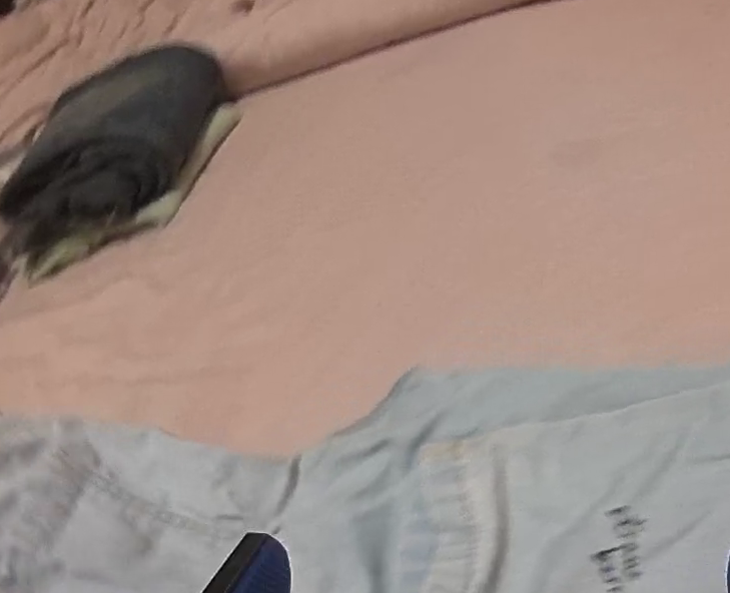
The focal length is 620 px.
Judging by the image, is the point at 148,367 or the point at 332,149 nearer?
the point at 148,367

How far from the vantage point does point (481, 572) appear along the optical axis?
20.1 centimetres

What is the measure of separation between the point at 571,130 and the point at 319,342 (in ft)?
0.69

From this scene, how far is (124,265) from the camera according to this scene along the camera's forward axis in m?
0.53

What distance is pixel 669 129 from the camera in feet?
1.11

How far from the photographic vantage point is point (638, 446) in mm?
205

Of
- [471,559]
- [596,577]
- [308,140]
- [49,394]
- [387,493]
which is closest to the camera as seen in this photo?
[596,577]

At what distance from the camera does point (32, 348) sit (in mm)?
515

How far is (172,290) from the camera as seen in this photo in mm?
451

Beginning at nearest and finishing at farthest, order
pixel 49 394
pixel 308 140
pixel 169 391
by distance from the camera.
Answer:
pixel 169 391
pixel 49 394
pixel 308 140

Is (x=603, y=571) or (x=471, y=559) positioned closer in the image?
(x=603, y=571)

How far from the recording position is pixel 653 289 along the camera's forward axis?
0.26 meters

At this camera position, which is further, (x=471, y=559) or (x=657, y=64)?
(x=657, y=64)

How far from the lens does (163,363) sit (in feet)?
1.29

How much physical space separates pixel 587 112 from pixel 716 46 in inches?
5.23

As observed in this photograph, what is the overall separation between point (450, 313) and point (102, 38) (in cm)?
91.7

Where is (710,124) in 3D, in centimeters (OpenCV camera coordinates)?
(20.3, -11.2, 32.6)

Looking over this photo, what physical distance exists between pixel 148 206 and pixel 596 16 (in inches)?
17.42

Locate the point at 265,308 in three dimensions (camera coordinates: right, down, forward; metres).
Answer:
(-0.062, 0.006, 0.381)

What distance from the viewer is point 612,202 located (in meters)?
0.31

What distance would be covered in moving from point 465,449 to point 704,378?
0.10m

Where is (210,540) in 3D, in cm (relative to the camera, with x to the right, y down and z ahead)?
(-7.2, 10.3, 25.4)

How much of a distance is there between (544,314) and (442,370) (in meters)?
0.05
